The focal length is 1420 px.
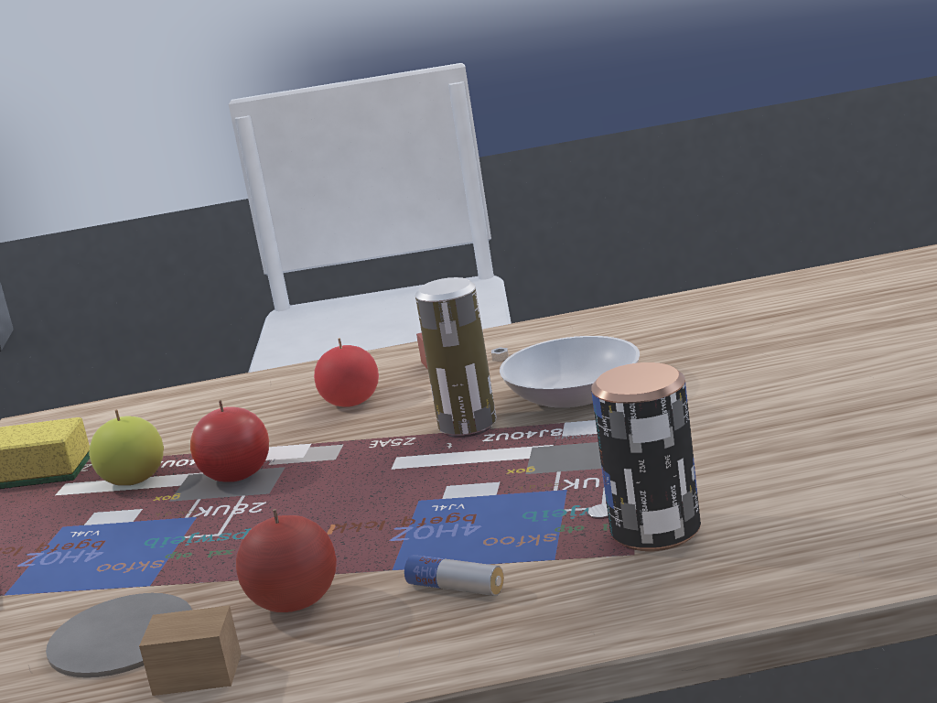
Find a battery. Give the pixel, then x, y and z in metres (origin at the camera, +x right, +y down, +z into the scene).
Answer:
(454, 575), at (-0.010, 0.156, 0.993)

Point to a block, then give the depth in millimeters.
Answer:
(190, 650), 924 millimeters

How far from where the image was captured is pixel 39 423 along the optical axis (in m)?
1.338

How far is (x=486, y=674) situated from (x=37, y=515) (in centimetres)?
51.7

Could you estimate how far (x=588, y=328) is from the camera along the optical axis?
1475 millimetres

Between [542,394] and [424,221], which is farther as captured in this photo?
[424,221]

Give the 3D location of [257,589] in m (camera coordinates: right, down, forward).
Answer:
(-0.146, 0.164, 0.985)

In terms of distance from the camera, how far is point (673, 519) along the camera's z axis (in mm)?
1003

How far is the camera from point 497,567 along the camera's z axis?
3.241 ft

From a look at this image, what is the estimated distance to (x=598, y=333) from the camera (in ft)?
4.773

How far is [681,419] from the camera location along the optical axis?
987mm

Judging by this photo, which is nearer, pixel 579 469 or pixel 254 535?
pixel 254 535

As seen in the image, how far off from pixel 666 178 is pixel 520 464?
3.880m

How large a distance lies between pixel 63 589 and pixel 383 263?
343.0 centimetres

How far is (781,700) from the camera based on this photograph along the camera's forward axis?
6.699 feet

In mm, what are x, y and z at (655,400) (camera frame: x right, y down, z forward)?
(128, 33, 971)

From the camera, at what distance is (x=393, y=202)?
2563 mm

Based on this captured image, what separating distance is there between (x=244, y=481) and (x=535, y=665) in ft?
1.386

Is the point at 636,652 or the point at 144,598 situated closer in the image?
the point at 636,652
